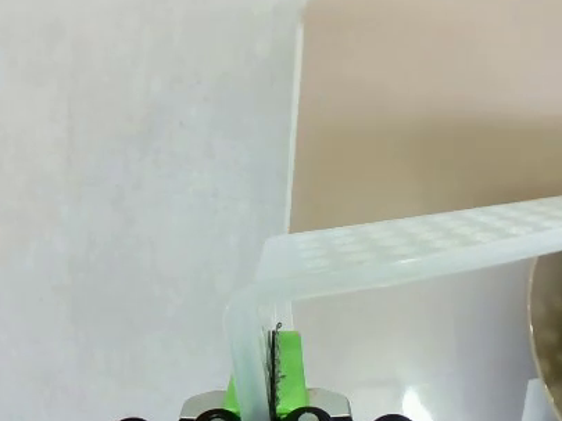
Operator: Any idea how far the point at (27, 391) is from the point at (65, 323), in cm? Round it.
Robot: 39 cm
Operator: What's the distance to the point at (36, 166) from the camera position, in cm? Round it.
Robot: 137 cm
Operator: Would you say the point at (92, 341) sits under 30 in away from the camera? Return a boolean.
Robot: false
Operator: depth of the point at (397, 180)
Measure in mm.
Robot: 248 mm
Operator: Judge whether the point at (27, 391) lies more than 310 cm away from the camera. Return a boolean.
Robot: false
